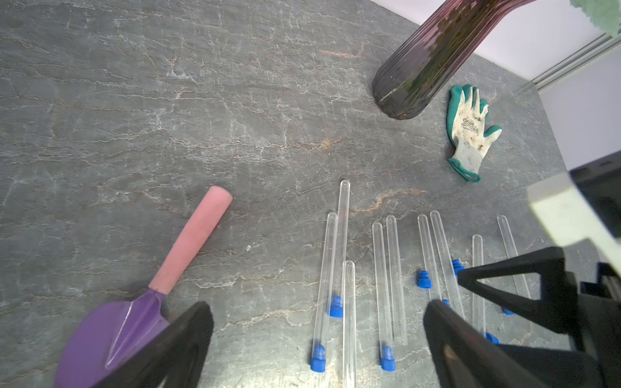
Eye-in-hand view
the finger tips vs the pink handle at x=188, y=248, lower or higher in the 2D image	lower
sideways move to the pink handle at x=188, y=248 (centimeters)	left: 12
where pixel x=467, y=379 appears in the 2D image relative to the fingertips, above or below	below
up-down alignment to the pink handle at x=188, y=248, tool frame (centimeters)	down: 5
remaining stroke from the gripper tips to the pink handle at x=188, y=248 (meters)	0.10
